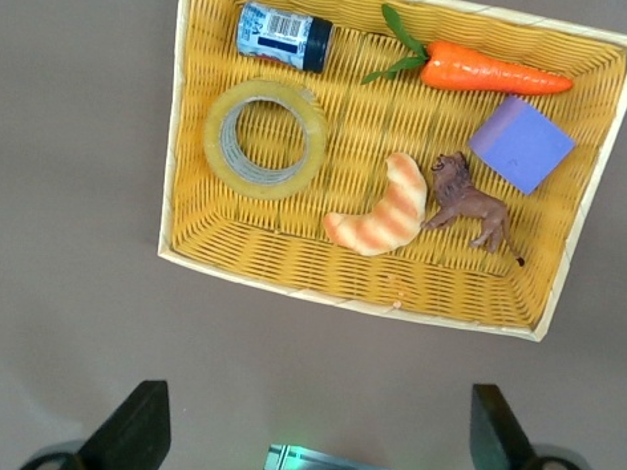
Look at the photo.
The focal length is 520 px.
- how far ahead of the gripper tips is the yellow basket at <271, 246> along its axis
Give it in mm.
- 371 millimetres
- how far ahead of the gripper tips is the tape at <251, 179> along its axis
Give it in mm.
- 330 millimetres
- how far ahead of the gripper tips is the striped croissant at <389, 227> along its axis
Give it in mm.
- 337 millimetres
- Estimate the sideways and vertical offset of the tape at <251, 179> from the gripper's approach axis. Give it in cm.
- Left by 8.8 centimetres, up by 5.0 centimetres
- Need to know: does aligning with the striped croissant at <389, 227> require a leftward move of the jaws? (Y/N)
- N
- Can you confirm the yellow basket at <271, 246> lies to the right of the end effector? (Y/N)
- N
